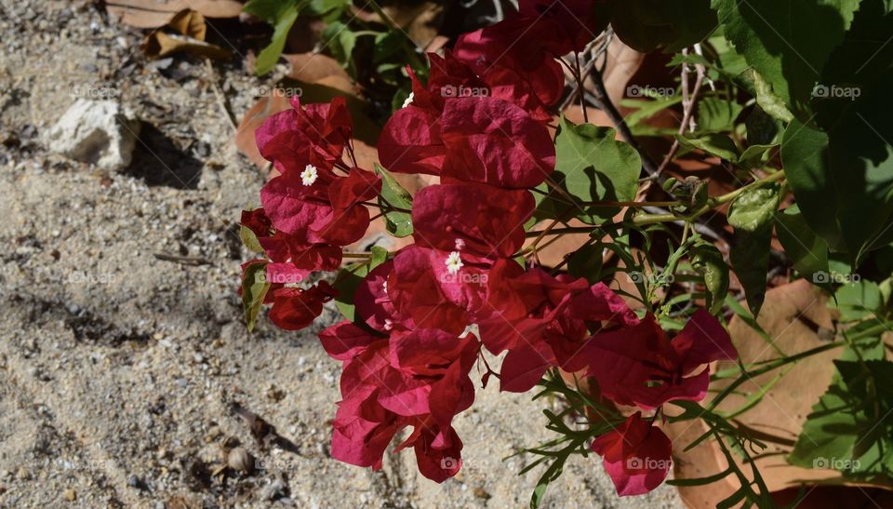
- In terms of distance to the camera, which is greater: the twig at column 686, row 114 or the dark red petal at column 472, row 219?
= twig
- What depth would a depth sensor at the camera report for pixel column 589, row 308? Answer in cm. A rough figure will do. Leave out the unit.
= 37
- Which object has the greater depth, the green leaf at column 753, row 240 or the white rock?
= white rock
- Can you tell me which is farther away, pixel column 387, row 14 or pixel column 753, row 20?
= pixel column 387, row 14
